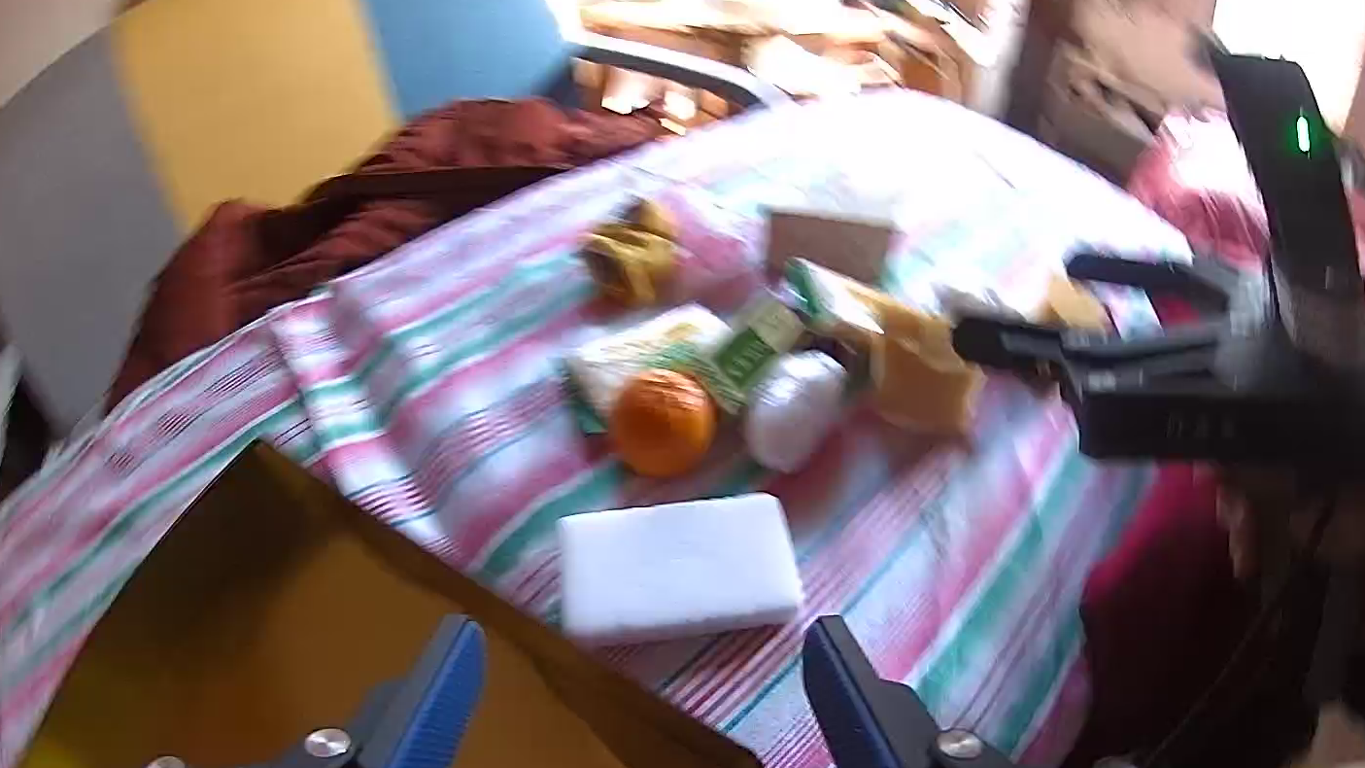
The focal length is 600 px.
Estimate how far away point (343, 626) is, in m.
0.254
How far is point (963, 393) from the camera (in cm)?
29.6
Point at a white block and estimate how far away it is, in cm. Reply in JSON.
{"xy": [700, 567], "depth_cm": 25.0}
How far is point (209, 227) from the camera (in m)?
0.454
